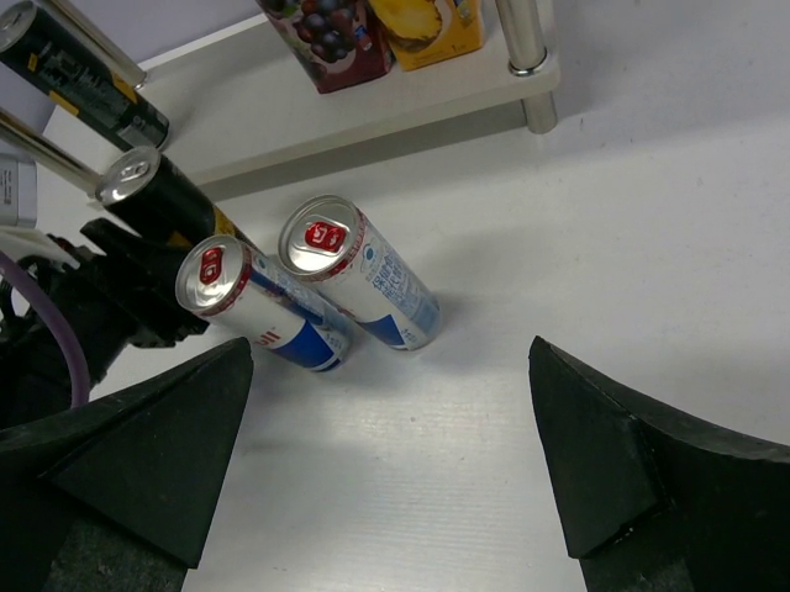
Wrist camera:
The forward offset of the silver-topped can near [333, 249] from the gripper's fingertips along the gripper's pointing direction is 10.2cm.
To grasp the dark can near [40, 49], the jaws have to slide left.
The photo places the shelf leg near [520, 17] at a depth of 31.0cm.
